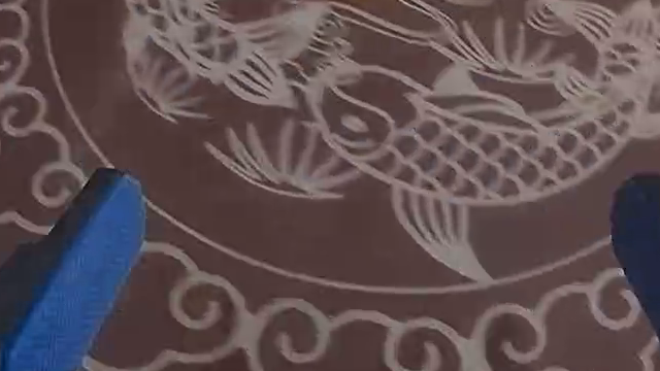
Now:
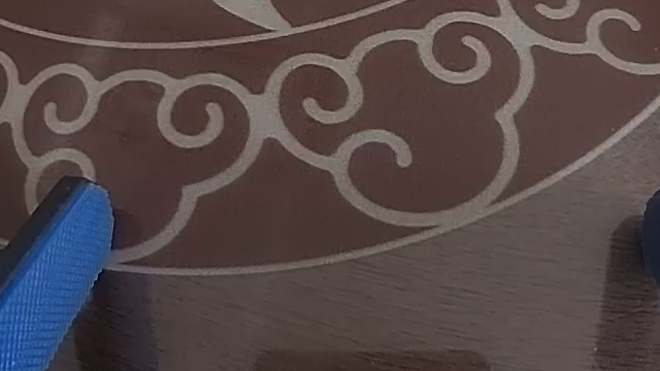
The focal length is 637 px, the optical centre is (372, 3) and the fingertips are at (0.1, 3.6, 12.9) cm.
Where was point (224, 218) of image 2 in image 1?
out of view
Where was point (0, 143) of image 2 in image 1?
[236, 365]
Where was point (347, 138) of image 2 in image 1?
out of view
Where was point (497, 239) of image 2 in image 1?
out of view
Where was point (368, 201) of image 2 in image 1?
out of view
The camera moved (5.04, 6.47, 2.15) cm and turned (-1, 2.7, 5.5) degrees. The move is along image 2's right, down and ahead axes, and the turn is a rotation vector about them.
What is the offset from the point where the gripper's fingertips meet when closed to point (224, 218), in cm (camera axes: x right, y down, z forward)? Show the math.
In image 1: out of view, so can't triangulate
Depth ≈ 11.7 cm
Right of the camera ≈ -2.9 cm
Down from the camera ≈ 4.2 cm
Offset = (right, down, depth) - fingertips = (-2.9, 4.2, 11.7) - (0.1, 3.6, 12.9) = (-3.0, 0.6, -1.2) cm
Between the fingers? maybe
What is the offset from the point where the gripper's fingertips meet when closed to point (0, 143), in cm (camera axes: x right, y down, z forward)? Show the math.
In image 1: (236, 365)
Lens distortion: too large to triangulate
Depth ≈ 12.4 cm
Right of the camera ≈ -8.4 cm
Down from the camera ≈ 3.2 cm
Offset = (right, down, depth) - fingertips = (-8.4, 3.2, 12.4) - (0.1, 3.6, 12.9) = (-8.5, -0.4, -0.5) cm
Between the fingers? no
